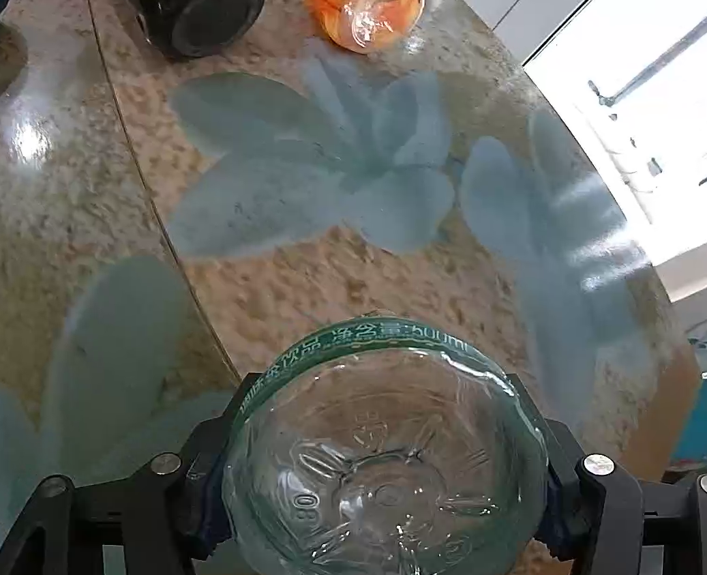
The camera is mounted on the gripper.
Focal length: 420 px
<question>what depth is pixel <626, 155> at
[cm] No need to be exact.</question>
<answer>Around 174 cm.</answer>
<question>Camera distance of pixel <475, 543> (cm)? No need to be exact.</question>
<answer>About 7 cm from the camera.</answer>
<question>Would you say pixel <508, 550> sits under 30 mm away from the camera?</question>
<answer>nope</answer>
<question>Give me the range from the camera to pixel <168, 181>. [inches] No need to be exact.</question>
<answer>Its depth is about 7 in.</answer>
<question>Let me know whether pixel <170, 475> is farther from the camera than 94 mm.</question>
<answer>nope</answer>
